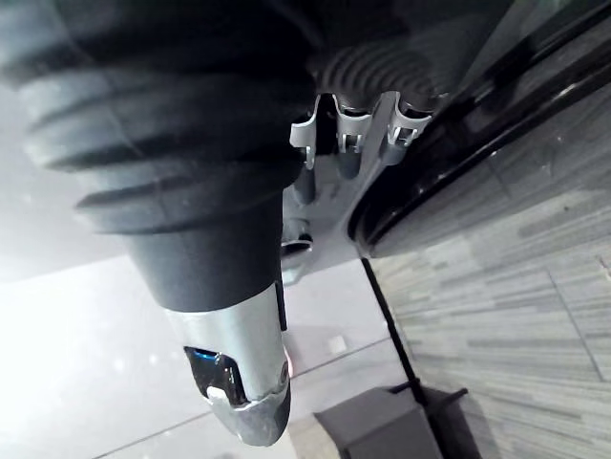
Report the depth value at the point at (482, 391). ~101.4 cm
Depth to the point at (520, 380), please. ~87.0 cm
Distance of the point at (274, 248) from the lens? ~6.7 cm
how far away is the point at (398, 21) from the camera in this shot ~6.3 cm
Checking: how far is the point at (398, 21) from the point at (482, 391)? ~127.9 cm
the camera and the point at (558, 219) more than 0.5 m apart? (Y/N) Y
